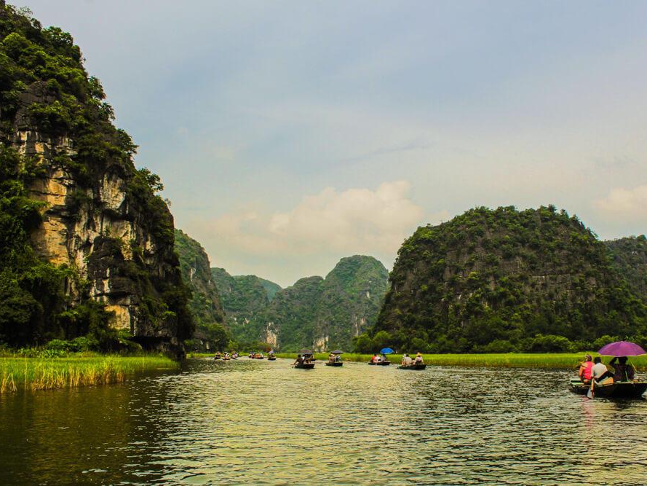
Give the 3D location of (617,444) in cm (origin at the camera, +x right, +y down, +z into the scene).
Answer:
(785, 537, 1329)

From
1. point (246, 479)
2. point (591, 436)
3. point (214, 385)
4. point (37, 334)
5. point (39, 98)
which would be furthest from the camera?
point (39, 98)

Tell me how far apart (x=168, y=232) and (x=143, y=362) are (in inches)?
1257

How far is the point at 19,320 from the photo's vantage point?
41.4 meters

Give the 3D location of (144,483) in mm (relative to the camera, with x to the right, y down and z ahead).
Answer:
(-3464, 4644, 9432)

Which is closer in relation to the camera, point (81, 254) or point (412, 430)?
point (412, 430)

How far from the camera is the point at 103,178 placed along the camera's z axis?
60333 millimetres

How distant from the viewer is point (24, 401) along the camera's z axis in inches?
759

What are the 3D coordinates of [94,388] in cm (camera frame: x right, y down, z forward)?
(-1205, 767, 2565)

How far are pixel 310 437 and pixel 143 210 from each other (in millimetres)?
61145

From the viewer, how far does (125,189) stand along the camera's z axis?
6253cm

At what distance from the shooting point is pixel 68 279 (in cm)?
5251

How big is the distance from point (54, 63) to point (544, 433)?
66862 mm

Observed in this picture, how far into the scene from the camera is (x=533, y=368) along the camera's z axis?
4846 cm

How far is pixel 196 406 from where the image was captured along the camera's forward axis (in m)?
20.9

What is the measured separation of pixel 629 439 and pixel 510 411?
5.97m

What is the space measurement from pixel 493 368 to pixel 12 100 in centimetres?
5891

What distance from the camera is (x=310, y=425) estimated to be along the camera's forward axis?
52.9ft

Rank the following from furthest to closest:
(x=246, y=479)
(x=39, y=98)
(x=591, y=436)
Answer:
(x=39, y=98)
(x=591, y=436)
(x=246, y=479)

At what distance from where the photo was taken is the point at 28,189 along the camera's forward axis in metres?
51.6

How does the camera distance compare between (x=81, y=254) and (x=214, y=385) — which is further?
(x=81, y=254)

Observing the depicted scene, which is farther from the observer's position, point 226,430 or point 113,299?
point 113,299

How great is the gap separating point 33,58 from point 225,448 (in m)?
62.3
